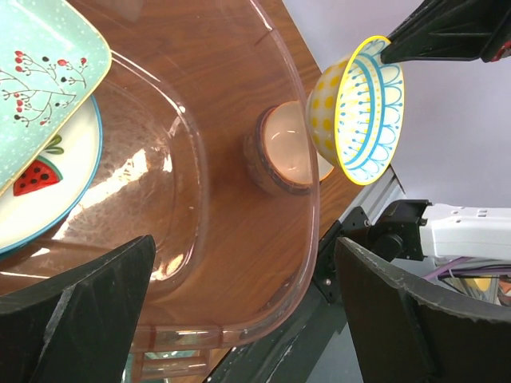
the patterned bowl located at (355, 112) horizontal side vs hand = right
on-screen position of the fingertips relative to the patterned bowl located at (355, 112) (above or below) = below
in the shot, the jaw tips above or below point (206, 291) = above
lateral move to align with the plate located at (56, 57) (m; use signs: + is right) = -0.159
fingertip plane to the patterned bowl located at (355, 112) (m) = 0.178
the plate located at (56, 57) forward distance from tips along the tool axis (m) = 0.173
